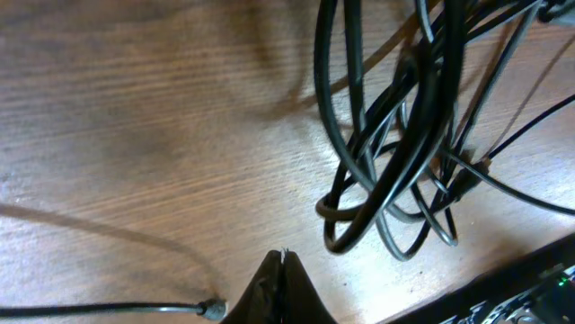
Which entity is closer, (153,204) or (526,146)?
(153,204)

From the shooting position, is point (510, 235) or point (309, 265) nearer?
point (309, 265)

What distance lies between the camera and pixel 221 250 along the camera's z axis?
14.2 cm

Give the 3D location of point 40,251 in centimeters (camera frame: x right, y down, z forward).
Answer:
(-9.0, 3.2, 10.5)

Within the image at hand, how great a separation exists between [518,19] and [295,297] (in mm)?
153

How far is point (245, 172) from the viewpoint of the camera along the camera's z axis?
0.393ft

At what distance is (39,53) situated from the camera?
2.88 inches

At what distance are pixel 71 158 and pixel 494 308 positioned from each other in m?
0.432

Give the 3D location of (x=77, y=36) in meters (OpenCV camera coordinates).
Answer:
(-0.054, -0.032, 0.074)

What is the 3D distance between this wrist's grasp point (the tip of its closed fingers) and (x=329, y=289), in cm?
13.3

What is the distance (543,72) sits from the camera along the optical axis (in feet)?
0.518

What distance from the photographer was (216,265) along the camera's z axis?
0.480 ft

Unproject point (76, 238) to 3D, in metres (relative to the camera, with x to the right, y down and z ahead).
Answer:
(-0.079, 0.029, 0.108)

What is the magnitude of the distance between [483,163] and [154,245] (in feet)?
0.643

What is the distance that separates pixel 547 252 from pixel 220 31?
0.490m

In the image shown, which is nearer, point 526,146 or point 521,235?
point 526,146

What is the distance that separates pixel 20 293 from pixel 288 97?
0.419 feet

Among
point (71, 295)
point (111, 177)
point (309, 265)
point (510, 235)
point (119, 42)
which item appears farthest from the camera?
point (510, 235)

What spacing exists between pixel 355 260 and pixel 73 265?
0.521ft

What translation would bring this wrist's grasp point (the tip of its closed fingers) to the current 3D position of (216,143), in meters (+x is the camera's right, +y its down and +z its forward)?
(-0.025, -0.041, 0.012)

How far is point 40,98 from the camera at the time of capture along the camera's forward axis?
79 millimetres

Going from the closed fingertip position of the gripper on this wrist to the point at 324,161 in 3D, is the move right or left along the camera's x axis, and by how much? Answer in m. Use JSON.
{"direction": "right", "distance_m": 0.018}

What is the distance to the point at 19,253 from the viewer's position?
10.2cm

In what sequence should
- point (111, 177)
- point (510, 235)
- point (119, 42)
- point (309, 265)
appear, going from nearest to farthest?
point (119, 42) → point (111, 177) → point (309, 265) → point (510, 235)

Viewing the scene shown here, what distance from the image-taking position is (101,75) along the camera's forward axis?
0.081 meters

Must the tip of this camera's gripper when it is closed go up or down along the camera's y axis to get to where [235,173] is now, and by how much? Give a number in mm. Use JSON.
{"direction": "up", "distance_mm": 29}

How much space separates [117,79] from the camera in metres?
0.083
